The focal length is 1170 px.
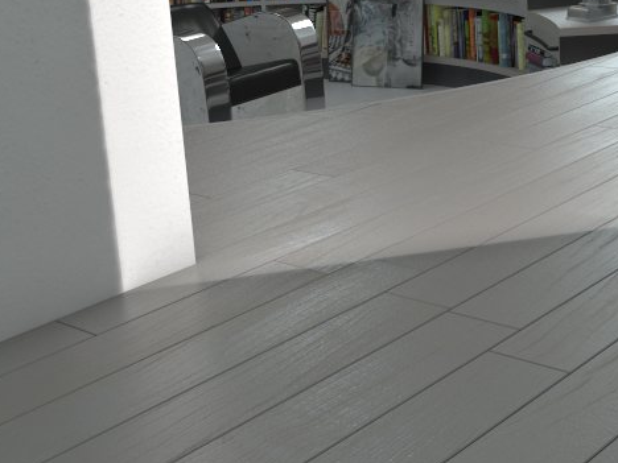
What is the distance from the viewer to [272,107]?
5381 millimetres

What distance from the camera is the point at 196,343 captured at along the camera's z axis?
1.74 metres

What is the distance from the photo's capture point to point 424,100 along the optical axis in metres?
3.20

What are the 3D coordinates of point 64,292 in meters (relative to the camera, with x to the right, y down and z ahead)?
(-0.38, 0.09, 1.88)

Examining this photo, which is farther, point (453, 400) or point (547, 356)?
point (547, 356)

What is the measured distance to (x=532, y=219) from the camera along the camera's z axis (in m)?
2.15

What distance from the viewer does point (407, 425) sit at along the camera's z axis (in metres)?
1.45

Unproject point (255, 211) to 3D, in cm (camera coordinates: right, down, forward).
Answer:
(-11, -4, 234)

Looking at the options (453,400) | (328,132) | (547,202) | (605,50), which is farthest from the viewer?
(605,50)

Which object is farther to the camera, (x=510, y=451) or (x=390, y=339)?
(x=390, y=339)

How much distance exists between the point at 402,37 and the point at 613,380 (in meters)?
5.43

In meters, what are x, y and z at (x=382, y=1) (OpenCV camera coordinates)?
(0.43, -1.36, 6.82)

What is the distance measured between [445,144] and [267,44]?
301 cm

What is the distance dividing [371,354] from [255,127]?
1.48 m

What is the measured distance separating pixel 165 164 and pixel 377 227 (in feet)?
1.41

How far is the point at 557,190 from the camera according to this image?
2306mm

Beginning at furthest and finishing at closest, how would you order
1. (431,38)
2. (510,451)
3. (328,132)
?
(431,38)
(328,132)
(510,451)

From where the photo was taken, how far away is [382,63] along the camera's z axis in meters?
6.88

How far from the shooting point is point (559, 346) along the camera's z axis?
5.33 ft

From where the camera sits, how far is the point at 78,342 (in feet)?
5.85

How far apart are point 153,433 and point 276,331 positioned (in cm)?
32

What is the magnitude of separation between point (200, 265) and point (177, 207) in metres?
0.11

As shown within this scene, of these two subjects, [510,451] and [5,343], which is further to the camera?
[5,343]
